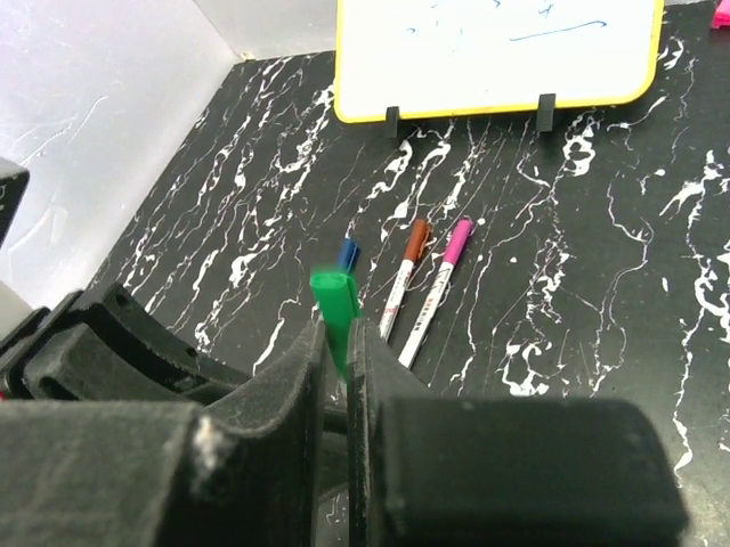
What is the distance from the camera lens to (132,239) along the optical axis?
60.9 cm

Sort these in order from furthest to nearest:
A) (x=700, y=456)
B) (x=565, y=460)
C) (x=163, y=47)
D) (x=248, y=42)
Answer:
(x=248, y=42)
(x=163, y=47)
(x=700, y=456)
(x=565, y=460)

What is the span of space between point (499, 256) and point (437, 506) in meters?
0.344

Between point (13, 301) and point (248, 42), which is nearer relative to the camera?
point (13, 301)

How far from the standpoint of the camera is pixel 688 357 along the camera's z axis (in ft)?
0.889

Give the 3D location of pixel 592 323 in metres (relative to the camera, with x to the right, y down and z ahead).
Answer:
(0.155, 0.031, 0.304)

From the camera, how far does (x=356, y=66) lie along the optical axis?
18.54 inches

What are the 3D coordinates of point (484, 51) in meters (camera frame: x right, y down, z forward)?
(0.107, -0.204, 0.402)

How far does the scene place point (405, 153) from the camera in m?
0.462

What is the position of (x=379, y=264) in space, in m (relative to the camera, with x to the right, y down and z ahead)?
(0.012, -0.012, 0.406)

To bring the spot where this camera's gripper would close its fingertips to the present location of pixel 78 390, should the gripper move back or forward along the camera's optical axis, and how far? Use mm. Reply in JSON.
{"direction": "back", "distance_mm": 34}

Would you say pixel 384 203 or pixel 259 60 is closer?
pixel 384 203

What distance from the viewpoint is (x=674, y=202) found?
0.320 metres

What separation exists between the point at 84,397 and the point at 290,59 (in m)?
0.656

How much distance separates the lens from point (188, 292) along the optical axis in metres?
0.503

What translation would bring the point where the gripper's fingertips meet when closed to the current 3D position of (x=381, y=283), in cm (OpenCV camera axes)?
(2.2, -1.2, 24.7)

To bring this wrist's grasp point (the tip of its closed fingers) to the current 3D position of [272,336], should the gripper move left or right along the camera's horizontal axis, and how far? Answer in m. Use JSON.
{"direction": "left", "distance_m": 0.080}

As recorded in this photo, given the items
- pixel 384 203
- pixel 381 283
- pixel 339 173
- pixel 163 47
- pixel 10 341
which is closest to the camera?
pixel 10 341

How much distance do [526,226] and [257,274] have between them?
0.269 meters

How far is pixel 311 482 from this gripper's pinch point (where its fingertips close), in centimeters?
5.6

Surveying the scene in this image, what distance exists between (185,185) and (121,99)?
0.512 ft

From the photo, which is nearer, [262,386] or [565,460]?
[565,460]

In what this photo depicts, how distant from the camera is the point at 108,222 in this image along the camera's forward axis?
0.635 metres

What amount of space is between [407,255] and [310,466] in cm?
29.7

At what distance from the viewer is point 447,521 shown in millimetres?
30

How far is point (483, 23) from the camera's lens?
15.80 inches

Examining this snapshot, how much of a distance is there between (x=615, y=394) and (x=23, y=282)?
665mm
